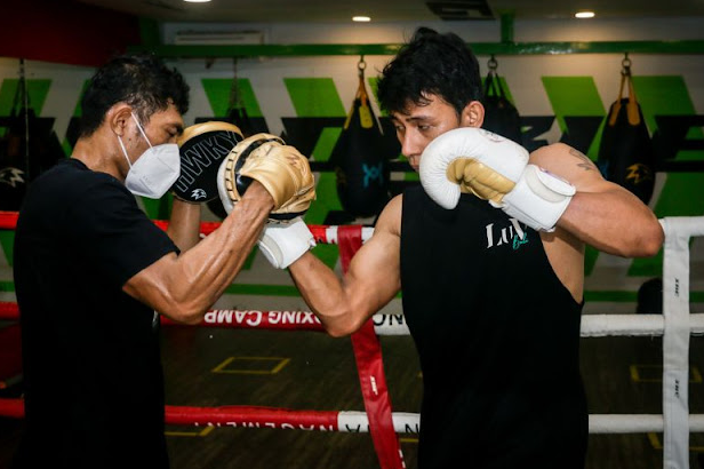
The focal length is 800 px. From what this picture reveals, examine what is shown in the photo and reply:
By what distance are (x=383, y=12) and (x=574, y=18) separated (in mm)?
1602

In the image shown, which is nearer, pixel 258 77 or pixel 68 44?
pixel 68 44

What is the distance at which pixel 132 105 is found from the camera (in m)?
1.74

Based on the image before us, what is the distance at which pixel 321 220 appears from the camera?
22.4 feet

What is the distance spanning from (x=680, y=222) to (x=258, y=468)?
8.06ft

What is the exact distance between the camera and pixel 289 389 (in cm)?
500

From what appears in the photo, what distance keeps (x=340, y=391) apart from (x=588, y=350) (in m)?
2.07

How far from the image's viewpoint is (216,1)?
535cm

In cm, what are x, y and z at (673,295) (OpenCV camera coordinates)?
(80, 15, 200)

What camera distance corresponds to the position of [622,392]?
4.84 meters

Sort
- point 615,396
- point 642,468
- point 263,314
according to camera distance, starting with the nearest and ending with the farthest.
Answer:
point 263,314, point 642,468, point 615,396

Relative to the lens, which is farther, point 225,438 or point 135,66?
point 225,438

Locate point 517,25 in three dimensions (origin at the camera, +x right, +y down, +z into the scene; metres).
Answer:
(1.33, -1.68, 6.45)

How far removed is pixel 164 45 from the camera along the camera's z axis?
6.38 m

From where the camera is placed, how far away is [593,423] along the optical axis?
6.65 ft

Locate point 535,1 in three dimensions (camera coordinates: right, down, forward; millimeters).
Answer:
(1212, -1537, 5291)

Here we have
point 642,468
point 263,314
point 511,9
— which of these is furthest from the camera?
point 511,9

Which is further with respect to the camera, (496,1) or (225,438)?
(496,1)

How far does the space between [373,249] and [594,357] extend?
4313mm

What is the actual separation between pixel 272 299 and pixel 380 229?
5261mm

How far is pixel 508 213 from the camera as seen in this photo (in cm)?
151

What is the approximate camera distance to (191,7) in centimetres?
572

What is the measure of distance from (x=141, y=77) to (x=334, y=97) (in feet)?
16.5
